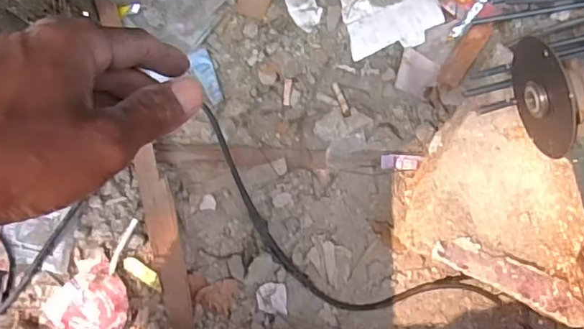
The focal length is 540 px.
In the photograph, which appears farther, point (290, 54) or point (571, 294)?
point (290, 54)

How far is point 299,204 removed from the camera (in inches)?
23.22

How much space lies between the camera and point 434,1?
1.995ft

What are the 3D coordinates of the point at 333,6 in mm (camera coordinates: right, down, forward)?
(48, -180, 619)

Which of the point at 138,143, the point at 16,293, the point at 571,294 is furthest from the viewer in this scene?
the point at 16,293

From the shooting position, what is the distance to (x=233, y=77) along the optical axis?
2.023 ft

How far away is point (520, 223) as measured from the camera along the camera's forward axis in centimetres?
49.1

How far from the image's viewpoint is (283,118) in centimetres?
60.8

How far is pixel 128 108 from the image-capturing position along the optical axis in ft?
0.852

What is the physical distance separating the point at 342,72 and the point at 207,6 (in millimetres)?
170

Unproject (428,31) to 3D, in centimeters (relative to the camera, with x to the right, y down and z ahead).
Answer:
(15.3, -14.9, 60.8)

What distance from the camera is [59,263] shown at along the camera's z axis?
58.7 cm

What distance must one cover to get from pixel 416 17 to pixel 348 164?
0.182m

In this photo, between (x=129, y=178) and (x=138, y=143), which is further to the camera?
(x=129, y=178)

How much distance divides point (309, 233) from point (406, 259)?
0.351ft

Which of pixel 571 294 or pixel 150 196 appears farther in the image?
pixel 150 196

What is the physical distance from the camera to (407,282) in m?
0.583

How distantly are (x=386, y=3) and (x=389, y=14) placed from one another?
0.54 inches

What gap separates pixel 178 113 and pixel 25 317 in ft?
1.376

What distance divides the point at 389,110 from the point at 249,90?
6.26 inches

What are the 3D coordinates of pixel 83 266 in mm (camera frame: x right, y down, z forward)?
(-224, 109, 589)

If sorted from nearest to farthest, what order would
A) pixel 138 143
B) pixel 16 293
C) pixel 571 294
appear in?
pixel 138 143, pixel 571 294, pixel 16 293

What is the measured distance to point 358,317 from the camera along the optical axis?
1.917ft
